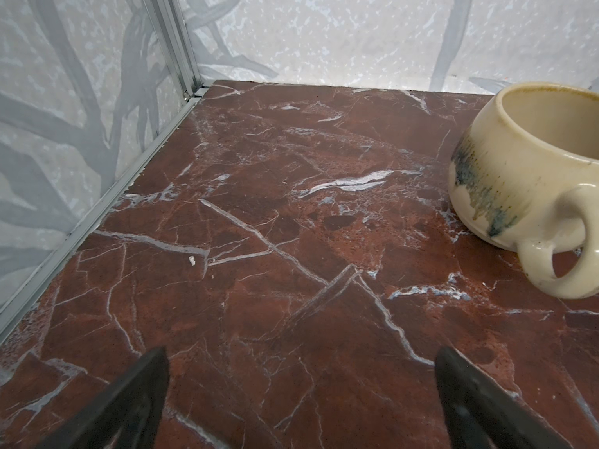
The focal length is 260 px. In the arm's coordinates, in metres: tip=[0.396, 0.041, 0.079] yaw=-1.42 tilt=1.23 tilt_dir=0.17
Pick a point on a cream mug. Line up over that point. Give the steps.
Cream mug: pixel (547, 174)
Spot straight below the gripper: (306, 406)
Offset right in the image ≈ 0.132 m
Offset up in the image ≈ 0.082 m
Image right, in the arm's axes = (cos(yaw), sin(yaw)) = (cos(-1.42), sin(-1.42)) = (0.150, -0.989)
Image up, in the arm's axes = (-sin(yaw), cos(yaw)) = (0.989, 0.150)
Move = offset right × image right + offset up × image up = 0.132 × (0.150, -0.989) + 0.082 × (0.989, 0.150) = (0.101, -0.118) m
New position = tip + move = (0.396, 0.041) + (0.101, -0.118) = (0.497, -0.077) m
Distance to move = √(0.101² + (-0.118)²) = 0.155 m
Lined up already (within 0.02 m)? 0.155 ≥ 0.02, so no
